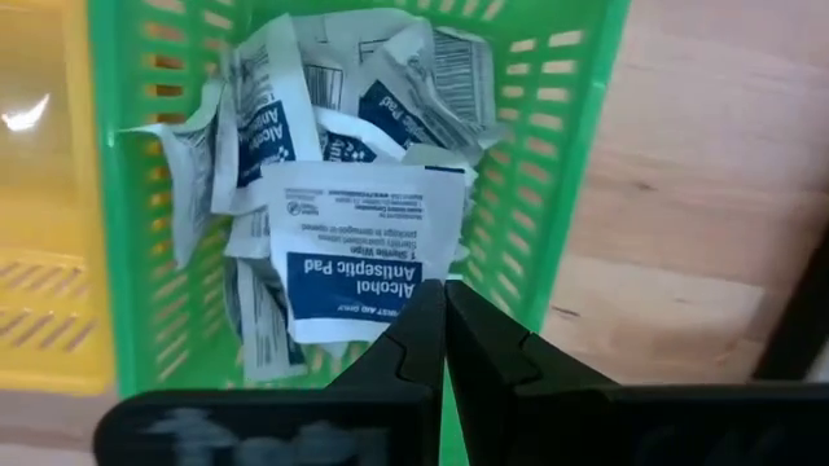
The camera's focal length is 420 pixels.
Set the gripper width for the alcohol pad sachets: how wide is it?
Approximately 0.050 meters
Looking at this photo, what's the depth of the alcohol pad sachets?
Approximately 0.113 meters
